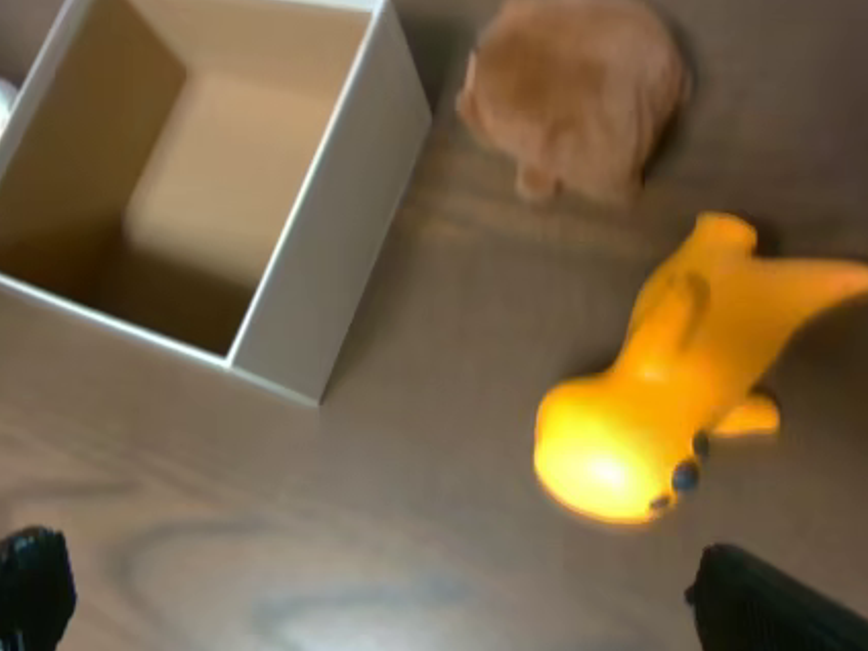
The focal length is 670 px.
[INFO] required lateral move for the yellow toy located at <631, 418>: right
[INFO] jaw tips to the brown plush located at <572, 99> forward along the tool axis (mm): 240
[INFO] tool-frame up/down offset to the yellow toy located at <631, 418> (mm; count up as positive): -64
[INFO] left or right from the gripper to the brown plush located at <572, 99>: right
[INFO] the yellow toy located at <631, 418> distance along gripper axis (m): 0.155
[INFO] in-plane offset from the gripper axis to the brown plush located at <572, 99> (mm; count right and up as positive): (85, 49)
